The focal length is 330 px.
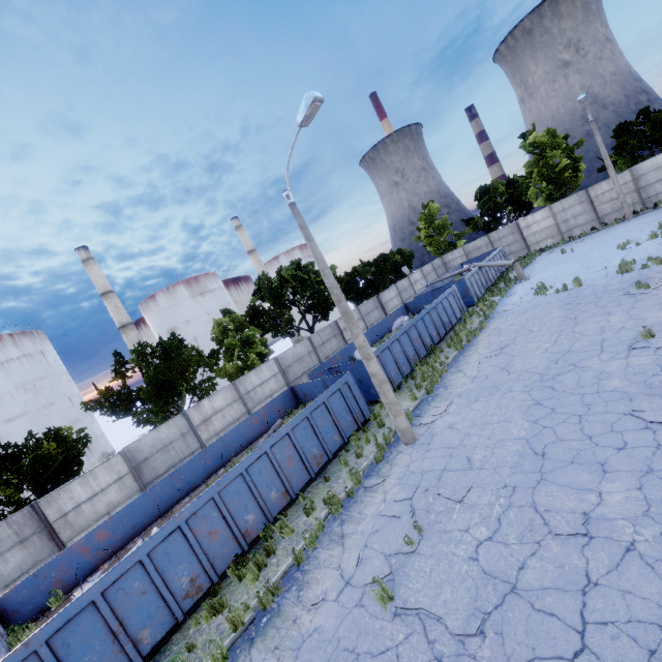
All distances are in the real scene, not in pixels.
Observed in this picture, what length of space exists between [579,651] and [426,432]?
22.4 ft

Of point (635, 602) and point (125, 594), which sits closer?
point (635, 602)

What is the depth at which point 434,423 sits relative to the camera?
37.3 feet

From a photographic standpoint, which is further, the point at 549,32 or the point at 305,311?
the point at 549,32

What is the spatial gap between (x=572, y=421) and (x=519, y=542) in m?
3.81

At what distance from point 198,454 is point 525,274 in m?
26.3

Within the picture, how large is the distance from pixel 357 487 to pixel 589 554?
5890mm

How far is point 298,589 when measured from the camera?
24.4 ft

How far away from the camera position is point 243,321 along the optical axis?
86.7ft

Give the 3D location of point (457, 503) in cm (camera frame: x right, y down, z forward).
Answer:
(290, 394, 757)

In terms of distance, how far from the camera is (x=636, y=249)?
61.6ft

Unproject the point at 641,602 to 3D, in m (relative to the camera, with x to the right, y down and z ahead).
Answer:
(4.16, 3.63, 4.43)

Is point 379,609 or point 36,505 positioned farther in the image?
point 36,505

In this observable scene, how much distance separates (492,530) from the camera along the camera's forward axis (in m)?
6.50

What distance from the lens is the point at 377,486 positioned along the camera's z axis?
9586mm

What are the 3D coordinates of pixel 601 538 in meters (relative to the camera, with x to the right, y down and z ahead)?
(4.43, 3.39, 5.42)

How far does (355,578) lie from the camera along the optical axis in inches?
274

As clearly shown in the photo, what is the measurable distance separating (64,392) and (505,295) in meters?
45.9

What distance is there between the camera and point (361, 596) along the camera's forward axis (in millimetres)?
6508

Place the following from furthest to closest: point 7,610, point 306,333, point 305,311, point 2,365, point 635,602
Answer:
1. point 306,333
2. point 2,365
3. point 305,311
4. point 7,610
5. point 635,602

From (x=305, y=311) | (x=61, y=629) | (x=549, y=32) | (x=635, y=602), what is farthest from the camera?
(x=549, y=32)

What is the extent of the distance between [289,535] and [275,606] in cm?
209

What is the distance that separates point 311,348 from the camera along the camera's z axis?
21984mm
